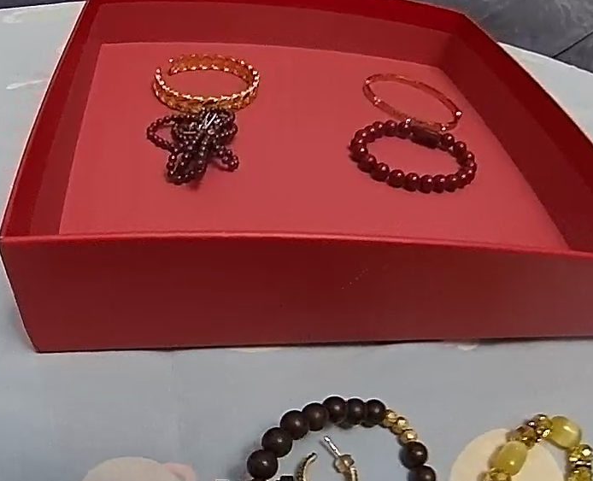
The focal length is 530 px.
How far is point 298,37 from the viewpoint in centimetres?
33.4

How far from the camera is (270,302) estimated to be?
0.490 ft

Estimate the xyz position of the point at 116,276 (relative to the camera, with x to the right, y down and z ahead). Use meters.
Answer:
(-0.046, 0.008, 0.131)

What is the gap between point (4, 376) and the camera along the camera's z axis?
0.464ft

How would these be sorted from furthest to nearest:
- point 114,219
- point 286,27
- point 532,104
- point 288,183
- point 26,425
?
point 286,27
point 532,104
point 288,183
point 114,219
point 26,425

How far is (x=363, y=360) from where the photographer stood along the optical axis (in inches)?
6.79

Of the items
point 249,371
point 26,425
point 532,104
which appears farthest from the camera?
point 532,104

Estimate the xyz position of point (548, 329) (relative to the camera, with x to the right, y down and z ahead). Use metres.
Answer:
(0.101, 0.031, 0.191)

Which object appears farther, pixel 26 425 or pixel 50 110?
pixel 50 110

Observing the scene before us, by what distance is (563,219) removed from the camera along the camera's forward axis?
0.814 feet

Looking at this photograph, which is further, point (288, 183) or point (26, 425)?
point (288, 183)

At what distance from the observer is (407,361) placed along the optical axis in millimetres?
176

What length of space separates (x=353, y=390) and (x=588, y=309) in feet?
0.336

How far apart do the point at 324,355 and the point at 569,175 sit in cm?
16.8

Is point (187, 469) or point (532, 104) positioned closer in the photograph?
point (187, 469)

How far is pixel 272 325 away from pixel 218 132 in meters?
0.112

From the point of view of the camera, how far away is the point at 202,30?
0.318m

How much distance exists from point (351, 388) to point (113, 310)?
7.9cm

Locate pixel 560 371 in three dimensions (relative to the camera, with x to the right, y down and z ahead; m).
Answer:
(0.109, 0.048, 0.191)

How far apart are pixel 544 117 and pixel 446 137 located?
58 millimetres

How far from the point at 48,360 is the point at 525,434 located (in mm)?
161

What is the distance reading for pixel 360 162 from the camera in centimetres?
25.0

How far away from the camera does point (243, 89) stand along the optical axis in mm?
286
